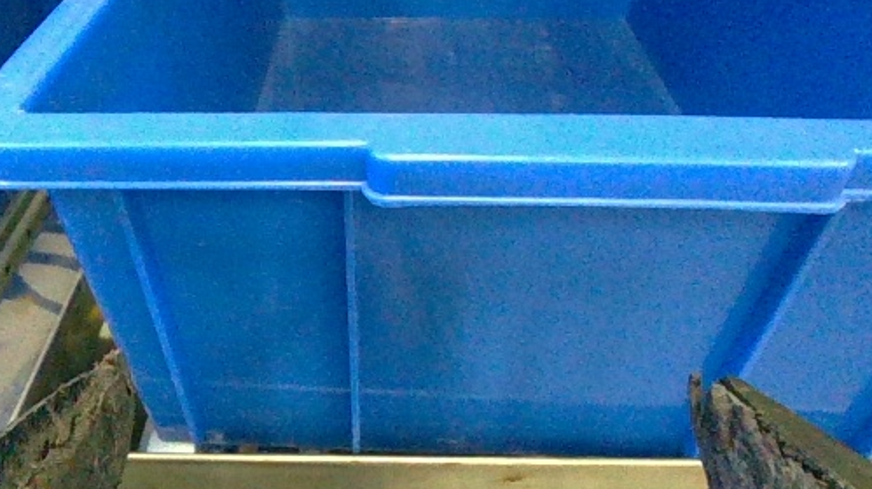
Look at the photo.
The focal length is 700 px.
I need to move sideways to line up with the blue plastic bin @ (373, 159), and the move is 0.004 metres to the left.
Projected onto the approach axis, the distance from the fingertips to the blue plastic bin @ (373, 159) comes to 0.078 metres.
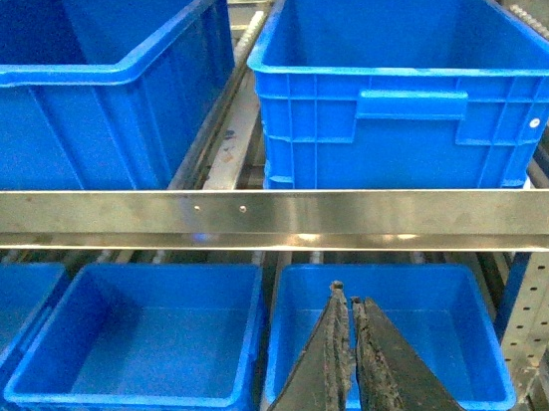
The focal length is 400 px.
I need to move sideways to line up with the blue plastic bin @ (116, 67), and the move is 0.215 metres to the left.
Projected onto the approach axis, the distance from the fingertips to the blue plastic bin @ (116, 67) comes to 0.346 metres.
